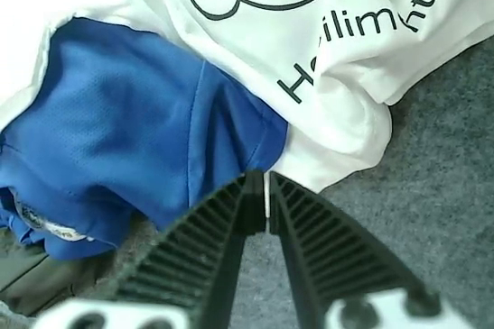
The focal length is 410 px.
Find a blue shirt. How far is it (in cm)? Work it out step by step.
Pixel: (135, 125)
Edges: (81, 257), (189, 51)
Size in pixels = √((189 − 81)² + (257 − 51)²) = 233 px
Actual size ≈ 12.3 cm
Depth = focal length × actual size / size in pixels = 410 × 12.3 / 233 = 21.6 cm
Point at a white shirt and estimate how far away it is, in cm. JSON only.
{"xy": [328, 13], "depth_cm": 21.8}
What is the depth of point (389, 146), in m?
0.248
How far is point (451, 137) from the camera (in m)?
0.242
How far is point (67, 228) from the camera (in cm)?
20.1
